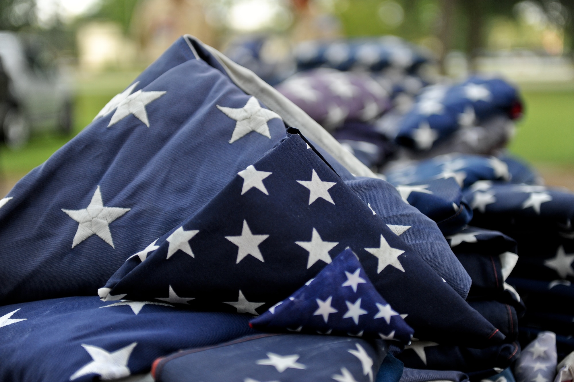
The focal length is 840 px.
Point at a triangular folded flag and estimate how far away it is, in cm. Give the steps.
Position in the image: (337, 306)
Opposite edges: (252, 320), (400, 315)
Span in pixels = √((400 − 252)² + (320 − 315)²) = 148 px
Real span ≈ 14.5 cm
Distance from the camera = focal length × real span ÷ span in pixels = 840 × 14.5 ÷ 148 = 82.3 cm
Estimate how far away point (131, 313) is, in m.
0.863
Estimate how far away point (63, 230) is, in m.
0.964
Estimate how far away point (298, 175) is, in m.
0.873
